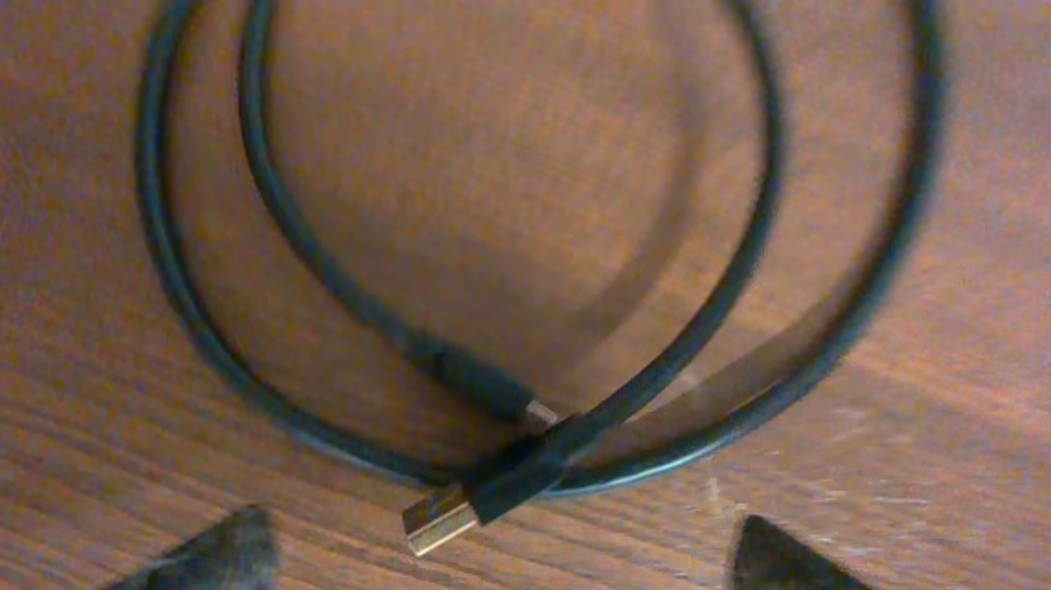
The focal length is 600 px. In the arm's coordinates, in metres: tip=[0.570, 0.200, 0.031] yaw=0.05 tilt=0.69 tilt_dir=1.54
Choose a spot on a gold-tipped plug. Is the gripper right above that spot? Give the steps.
Gold-tipped plug: at (438, 521)
Where the gripper would land: (502, 528)
Offset right in the picture ~ -0.013 m
Offset up in the picture ~ 0.002 m
Picture right, in the arm's axes = (cos(yaw), sin(yaw)) = (cos(0.05), sin(0.05)) = (0.999, 0.050)
Picture up, in the arm's axes = (-sin(yaw), cos(yaw)) = (-0.050, 0.999)
Move = offset right * picture right + offset up * picture up = -0.013 * (0.999, 0.050) + 0.002 * (-0.050, 0.999) = (-0.013, 0.001) m
Target = tip + move = (0.570, 0.200) + (-0.013, 0.001) = (0.557, 0.201) m
Distance to move = sqrt((-0.013)**2 + 0.001**2) = 0.013 m
Lined up (within 0.02 m)? 0.013 < 0.02, so yes
